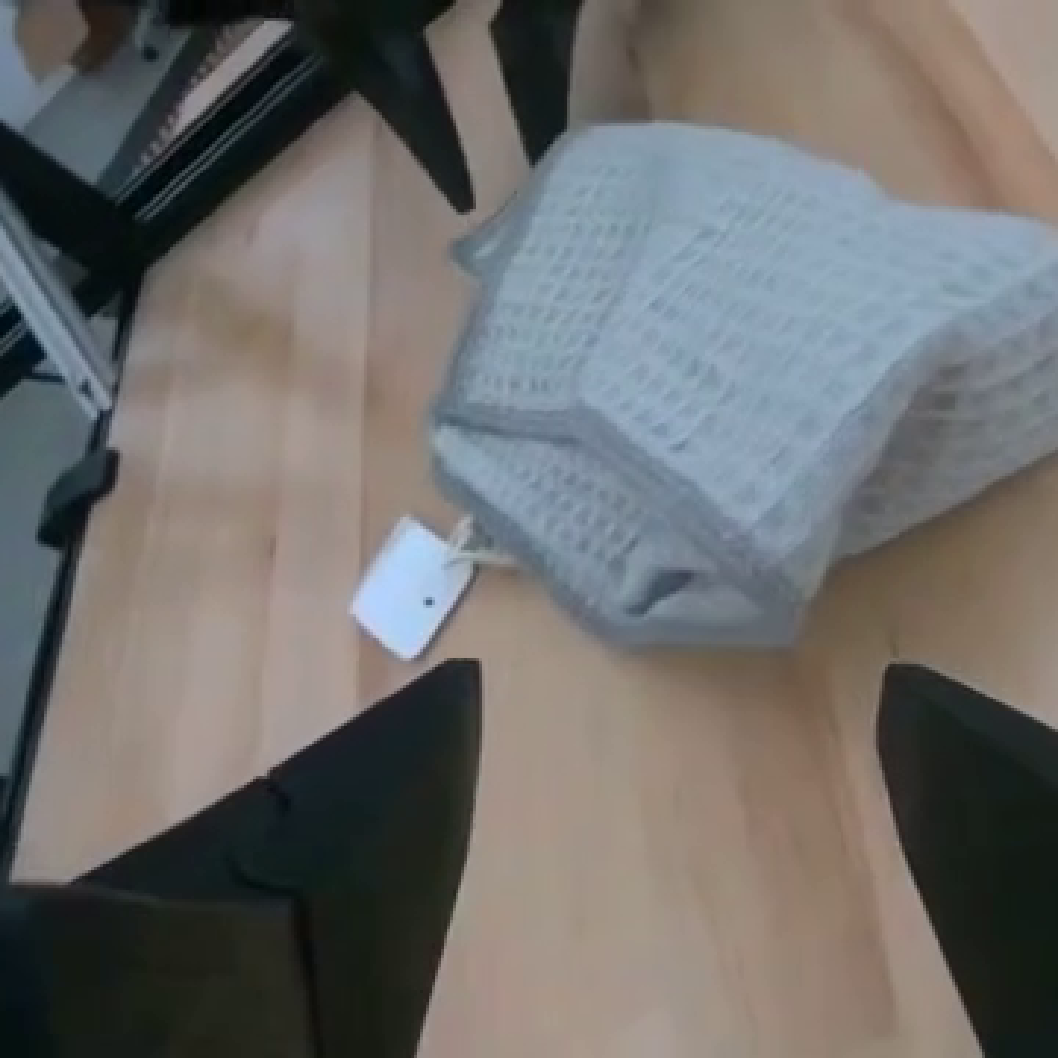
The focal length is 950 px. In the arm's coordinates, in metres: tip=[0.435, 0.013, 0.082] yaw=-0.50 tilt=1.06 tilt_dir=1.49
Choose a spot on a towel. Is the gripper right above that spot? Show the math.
Towel: at (765, 351)
Where the gripper would land: (967, 854)
Offset right in the picture ≈ -0.003 m
Offset up in the picture ≈ 0.080 m
Picture right, in the arm's axes = (cos(yaw), sin(yaw)) = (cos(-0.50), sin(-0.50)) = (0.878, -0.479)
Picture up, in the arm's axes = (-sin(yaw), cos(yaw)) = (0.479, 0.878)
Move = offset right · picture right + offset up · picture up = -0.003 · (0.878, -0.479) + 0.080 · (0.479, 0.878) = (0.036, 0.072) m
Goal = tip + move = (0.435, 0.013) + (0.036, 0.072) = (0.471, 0.085) m
Distance to move = √(0.036² + 0.072²) = 0.080 m
Lined up (within 0.02 m)? 0.080 ≥ 0.02, so no
